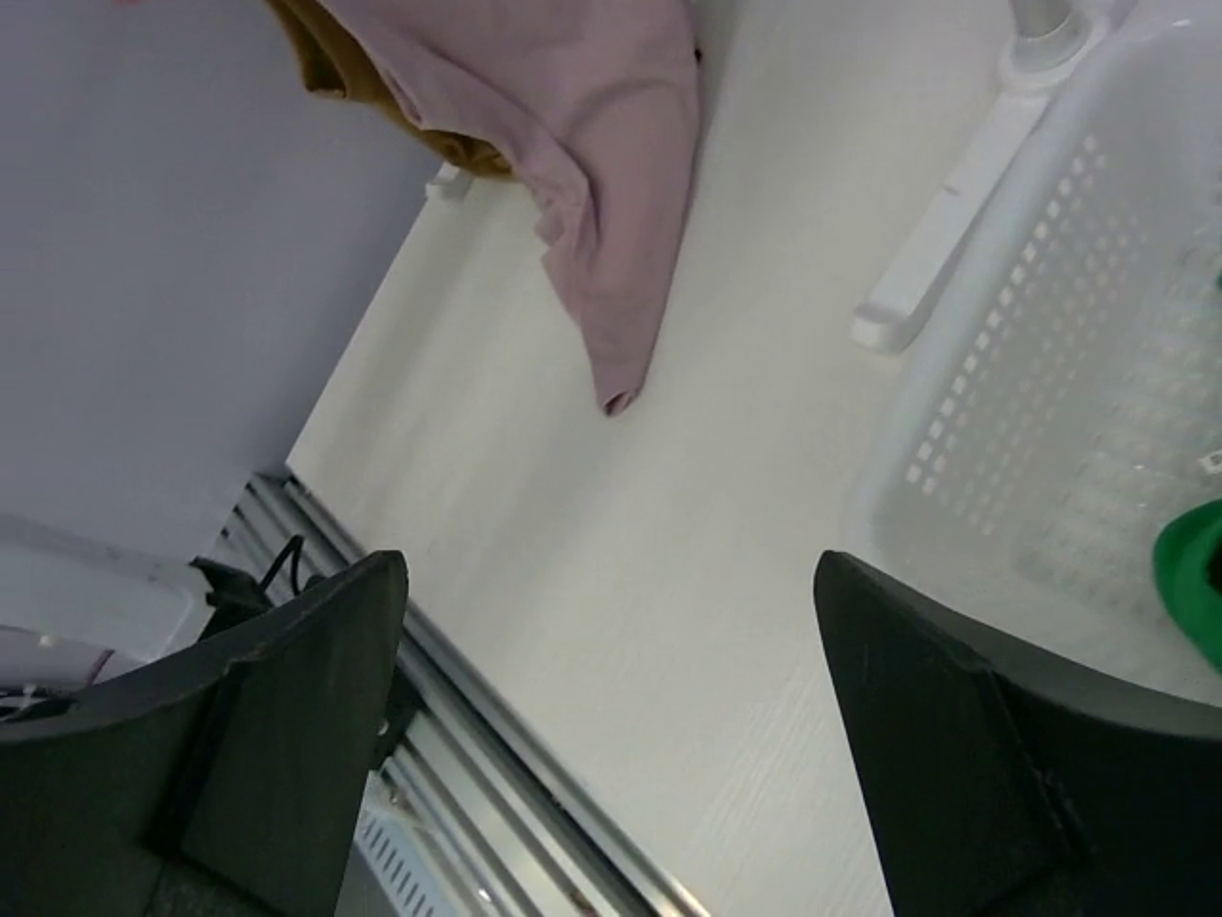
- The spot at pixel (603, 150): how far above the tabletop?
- 0.042 metres.
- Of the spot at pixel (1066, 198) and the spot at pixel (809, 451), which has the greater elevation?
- The spot at pixel (1066, 198).
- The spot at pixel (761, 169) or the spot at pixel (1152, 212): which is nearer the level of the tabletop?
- The spot at pixel (761, 169).
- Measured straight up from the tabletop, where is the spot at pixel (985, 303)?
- 0.098 metres.
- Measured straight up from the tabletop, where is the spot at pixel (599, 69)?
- 0.081 metres.
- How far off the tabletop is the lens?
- 0.395 metres.
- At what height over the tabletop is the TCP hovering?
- 0.278 metres.
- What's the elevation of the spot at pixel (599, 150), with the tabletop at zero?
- 0.044 metres.
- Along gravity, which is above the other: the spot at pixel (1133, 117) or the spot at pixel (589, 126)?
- The spot at pixel (1133, 117).
